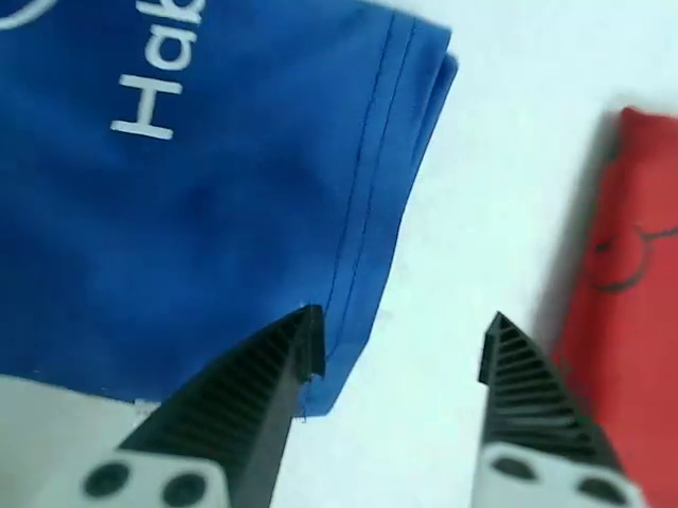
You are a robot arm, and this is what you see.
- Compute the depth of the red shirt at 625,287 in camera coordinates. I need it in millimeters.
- 158 millimeters
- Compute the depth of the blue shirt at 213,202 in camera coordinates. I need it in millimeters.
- 155 millimeters
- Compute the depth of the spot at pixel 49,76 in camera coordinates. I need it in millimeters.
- 149 millimeters
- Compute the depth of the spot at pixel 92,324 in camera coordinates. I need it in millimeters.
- 158 millimeters
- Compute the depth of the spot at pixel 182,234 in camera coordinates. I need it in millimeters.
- 156 millimeters
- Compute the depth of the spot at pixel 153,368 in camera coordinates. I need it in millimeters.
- 162 millimeters
